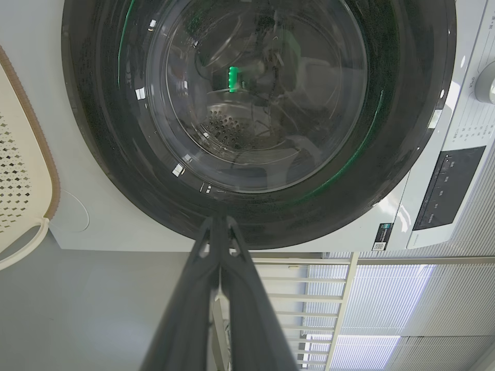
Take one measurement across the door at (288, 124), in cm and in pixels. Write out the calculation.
Physical size: about 42.6 cm
Edge pixels: (78, 124), (428, 124)
Apparent size = 428 - 78 = 350 px
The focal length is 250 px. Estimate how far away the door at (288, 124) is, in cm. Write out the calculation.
Distance from the camera = focal length * physical size / apparent size = 250 * 42.6 / 350 = 30.4 cm
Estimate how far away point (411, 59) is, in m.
0.254
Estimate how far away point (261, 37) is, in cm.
31.7
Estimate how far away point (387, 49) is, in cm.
26.6
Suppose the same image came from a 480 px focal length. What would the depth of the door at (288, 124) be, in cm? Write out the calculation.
Distance from the camera = focal length * physical size / apparent size = 480 * 42.6 / 350 = 58.4 cm
